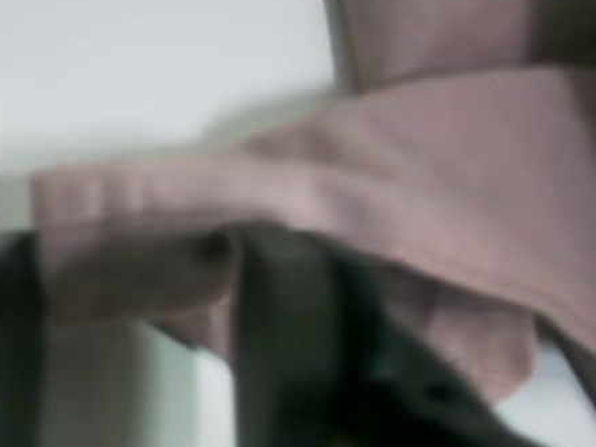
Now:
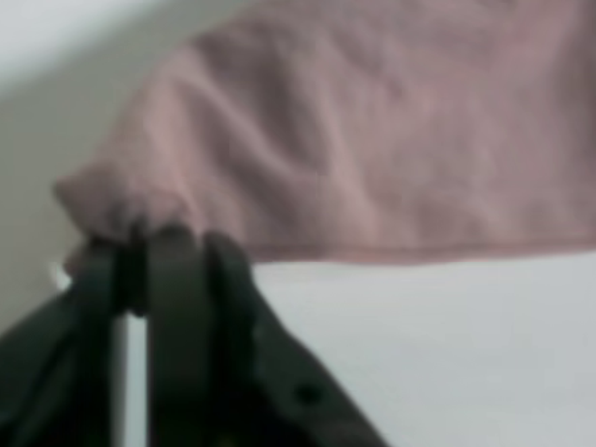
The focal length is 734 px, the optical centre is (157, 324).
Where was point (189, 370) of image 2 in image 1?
on the gripper
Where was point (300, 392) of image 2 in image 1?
on the gripper
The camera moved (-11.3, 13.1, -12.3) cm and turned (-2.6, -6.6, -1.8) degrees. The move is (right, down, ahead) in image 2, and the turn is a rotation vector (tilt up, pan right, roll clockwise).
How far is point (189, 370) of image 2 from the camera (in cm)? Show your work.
Match in image 1: it moves with the camera, so can't triangulate
Estimated depth ≈ 9.3 cm
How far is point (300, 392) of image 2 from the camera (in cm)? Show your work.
Match in image 1: it moves with the camera, so can't triangulate
Estimated depth ≈ 8.6 cm
